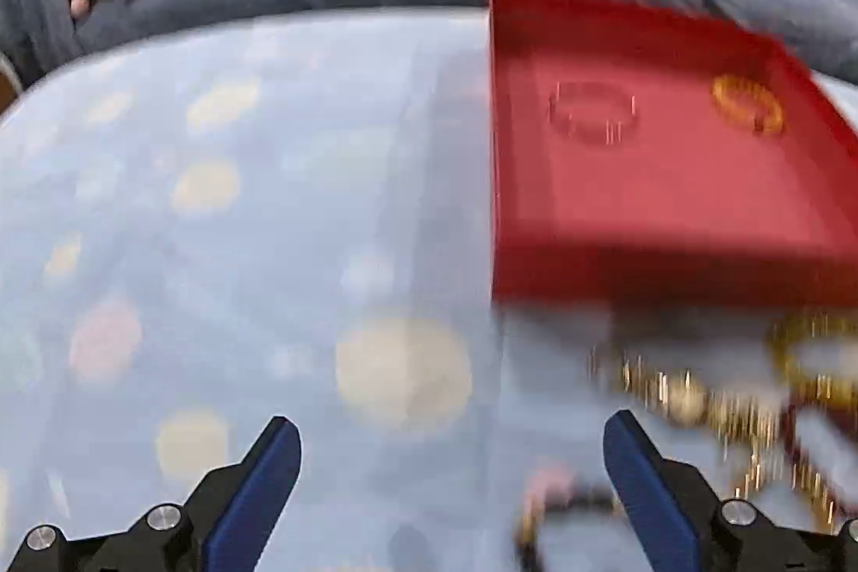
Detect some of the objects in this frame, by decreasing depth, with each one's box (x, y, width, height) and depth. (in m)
gold bracelet: [711, 75, 73, 60]; 0.301 m
gold bracelet: [589, 345, 246, 188]; 0.169 m

